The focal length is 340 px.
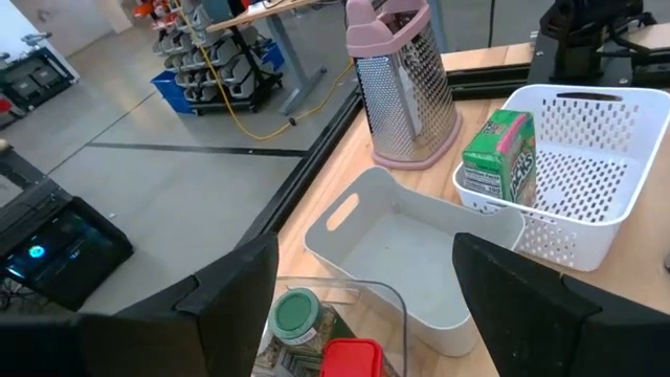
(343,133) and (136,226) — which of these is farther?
(136,226)

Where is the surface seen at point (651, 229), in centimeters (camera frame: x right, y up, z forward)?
(31.0, -3.8, 33.1)

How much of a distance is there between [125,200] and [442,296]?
3.00 metres

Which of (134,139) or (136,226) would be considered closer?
(136,226)

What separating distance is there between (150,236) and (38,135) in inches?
158.49

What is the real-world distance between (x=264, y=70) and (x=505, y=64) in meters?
2.85

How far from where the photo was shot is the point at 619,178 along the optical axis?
0.38 m

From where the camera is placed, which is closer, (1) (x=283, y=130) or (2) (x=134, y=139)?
(1) (x=283, y=130)

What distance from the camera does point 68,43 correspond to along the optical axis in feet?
17.94

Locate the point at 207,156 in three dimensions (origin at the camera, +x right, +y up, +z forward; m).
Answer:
(-1.067, 0.288, 2.777)

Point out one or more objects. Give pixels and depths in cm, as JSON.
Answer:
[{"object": "green-lidded jar", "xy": [295, 314], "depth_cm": 27.6}]

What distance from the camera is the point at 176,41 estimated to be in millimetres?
2883

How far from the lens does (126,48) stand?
5630 mm

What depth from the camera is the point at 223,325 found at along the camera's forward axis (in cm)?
6.8

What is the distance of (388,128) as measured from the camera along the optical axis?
1.627 ft

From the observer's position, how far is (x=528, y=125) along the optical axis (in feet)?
1.08

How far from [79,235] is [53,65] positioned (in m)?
5.08

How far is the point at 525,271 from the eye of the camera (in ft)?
0.25
